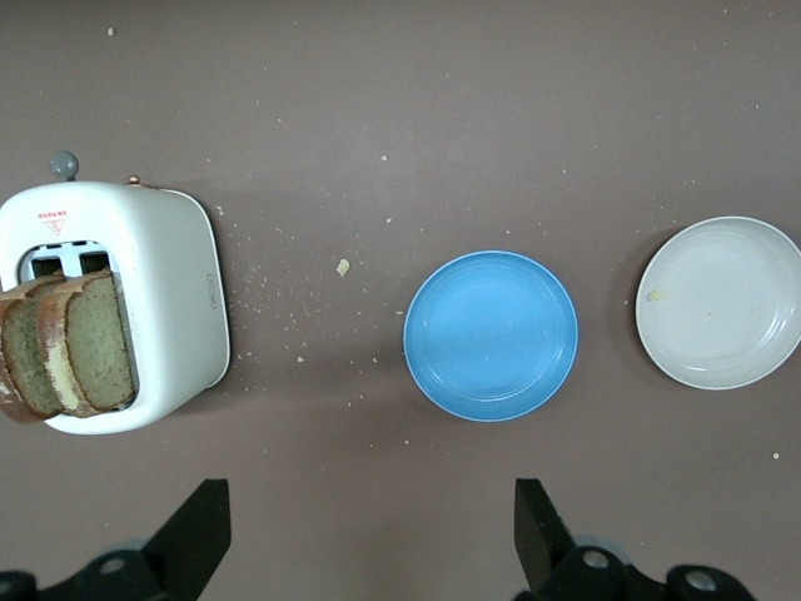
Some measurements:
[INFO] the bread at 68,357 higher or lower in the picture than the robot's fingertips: Higher
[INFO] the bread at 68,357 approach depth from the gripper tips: 0.181 metres
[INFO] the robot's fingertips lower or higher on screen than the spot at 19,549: Higher
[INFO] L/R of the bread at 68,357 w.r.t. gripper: Left
